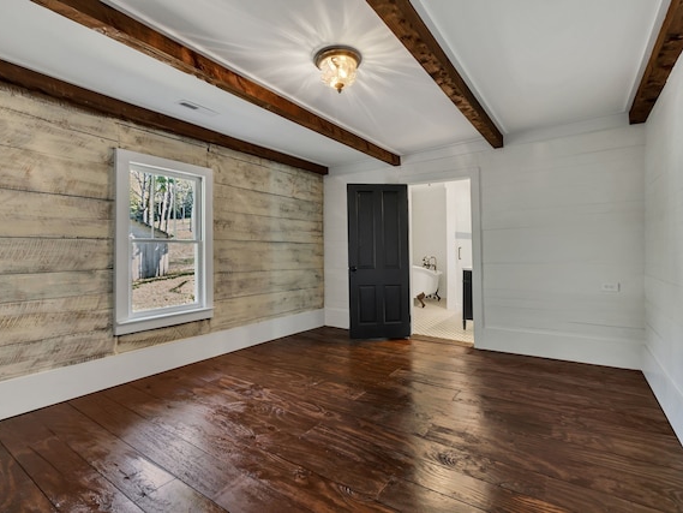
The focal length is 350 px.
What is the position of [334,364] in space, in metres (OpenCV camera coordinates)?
(-0.08, 1.13, 3.65)

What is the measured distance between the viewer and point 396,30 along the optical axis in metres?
1.91

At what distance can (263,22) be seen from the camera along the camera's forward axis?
2005 mm

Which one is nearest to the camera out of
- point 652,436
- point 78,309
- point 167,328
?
point 652,436

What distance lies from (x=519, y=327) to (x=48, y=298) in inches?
179

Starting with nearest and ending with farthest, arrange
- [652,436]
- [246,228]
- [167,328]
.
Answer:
[652,436]
[167,328]
[246,228]

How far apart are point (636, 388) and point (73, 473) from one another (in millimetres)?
4067

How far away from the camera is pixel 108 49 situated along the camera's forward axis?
223 centimetres

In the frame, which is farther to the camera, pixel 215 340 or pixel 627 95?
pixel 215 340

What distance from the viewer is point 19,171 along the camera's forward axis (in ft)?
8.44

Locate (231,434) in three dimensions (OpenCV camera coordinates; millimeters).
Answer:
(-722, 1161, 2266)

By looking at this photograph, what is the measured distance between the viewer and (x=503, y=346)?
4.06 meters

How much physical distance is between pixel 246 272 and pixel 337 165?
2.18 m

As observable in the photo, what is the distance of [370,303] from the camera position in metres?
4.76

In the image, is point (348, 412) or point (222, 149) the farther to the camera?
point (222, 149)

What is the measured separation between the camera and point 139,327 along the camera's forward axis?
323 centimetres

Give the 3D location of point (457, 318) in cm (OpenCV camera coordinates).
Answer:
(199, 107, 600)

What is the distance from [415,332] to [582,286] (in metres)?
2.15

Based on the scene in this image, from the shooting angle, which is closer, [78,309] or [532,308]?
[78,309]

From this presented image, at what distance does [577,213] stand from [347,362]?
114 inches

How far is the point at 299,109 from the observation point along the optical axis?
125 inches

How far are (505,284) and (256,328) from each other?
3.08 metres

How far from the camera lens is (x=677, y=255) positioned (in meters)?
2.30
